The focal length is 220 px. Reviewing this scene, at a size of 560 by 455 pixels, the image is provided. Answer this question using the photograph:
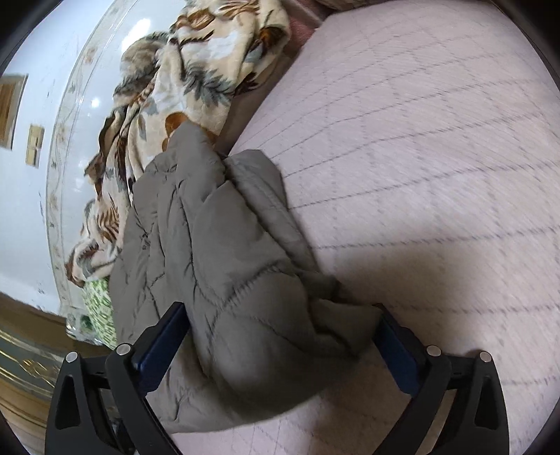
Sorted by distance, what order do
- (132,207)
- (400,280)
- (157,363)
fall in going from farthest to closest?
(132,207), (400,280), (157,363)

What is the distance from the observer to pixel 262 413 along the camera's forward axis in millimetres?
81

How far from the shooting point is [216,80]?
0.871 feet

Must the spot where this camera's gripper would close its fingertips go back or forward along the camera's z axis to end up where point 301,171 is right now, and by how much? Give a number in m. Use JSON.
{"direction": "forward", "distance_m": 0.053}

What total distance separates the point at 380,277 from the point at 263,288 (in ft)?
0.215

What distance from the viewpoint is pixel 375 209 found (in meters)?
0.118

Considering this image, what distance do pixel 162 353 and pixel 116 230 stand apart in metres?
0.518

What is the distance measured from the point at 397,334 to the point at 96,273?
68.0cm

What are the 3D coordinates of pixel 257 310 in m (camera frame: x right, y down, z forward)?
(-0.008, 0.028, 0.084)

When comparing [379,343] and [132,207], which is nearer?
[379,343]

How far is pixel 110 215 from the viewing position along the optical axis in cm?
44.7

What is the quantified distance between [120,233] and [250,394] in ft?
1.712

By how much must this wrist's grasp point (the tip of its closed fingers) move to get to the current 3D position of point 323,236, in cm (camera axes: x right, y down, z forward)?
(3.1, -4.0, 1.8)

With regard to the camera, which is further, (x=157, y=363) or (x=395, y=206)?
(x=395, y=206)

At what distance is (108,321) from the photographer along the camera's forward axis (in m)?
0.517

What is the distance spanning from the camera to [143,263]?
0.211 meters

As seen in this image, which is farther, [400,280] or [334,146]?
[334,146]

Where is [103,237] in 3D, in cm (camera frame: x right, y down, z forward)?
(-45.3, -1.0, 43.0)

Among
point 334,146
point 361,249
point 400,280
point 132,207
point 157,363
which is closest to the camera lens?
point 157,363

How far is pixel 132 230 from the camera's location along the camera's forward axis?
0.247 m

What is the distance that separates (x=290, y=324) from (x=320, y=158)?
135 mm

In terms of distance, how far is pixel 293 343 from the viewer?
8.0 cm

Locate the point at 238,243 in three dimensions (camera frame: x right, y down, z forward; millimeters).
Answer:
(-19, 1, 104)

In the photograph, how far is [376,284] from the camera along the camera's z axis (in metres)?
0.109

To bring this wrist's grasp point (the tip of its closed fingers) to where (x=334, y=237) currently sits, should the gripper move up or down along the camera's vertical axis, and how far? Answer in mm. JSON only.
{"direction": "up", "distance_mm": 39}

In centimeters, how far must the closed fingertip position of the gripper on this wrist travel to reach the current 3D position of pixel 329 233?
5.6

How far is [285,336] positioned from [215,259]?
0.049 meters
